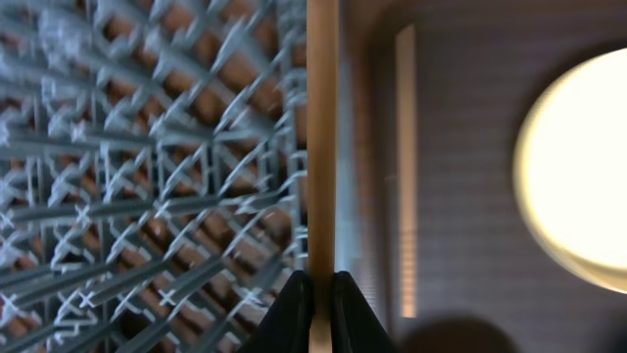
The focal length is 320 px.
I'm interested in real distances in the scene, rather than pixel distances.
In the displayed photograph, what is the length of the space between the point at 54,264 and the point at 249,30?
0.27m

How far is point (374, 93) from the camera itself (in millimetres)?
266

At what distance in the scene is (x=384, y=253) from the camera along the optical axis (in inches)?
10.45

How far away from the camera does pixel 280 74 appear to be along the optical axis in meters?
0.26

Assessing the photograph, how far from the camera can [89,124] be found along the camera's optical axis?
10.92 inches

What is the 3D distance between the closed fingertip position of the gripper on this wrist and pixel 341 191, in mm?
175

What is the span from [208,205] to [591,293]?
32.0 cm

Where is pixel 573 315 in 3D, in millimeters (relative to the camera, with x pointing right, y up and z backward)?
(208, -111, -254)

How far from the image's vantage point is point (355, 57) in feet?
0.88

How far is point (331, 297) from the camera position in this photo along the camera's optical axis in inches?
3.17

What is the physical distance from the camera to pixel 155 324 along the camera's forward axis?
272mm

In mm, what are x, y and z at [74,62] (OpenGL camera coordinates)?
(-208, 99, -272)

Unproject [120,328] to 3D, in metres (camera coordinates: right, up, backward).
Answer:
(-0.175, -0.136, -0.282)

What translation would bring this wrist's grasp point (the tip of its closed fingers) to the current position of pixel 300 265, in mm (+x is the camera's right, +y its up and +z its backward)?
(-12, -39, -166)

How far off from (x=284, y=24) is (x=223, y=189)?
14.6 centimetres

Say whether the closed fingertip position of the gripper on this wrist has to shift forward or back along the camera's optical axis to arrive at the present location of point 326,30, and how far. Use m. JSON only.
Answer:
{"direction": "back", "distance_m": 0.028}

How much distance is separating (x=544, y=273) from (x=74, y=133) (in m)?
0.42

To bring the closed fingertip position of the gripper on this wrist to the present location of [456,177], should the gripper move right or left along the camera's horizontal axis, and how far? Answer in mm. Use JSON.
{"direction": "right", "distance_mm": 116}

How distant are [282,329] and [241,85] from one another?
238 millimetres

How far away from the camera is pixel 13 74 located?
27.2 centimetres

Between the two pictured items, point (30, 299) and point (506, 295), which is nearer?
point (506, 295)

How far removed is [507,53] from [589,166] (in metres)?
0.11

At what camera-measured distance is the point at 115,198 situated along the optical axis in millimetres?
280
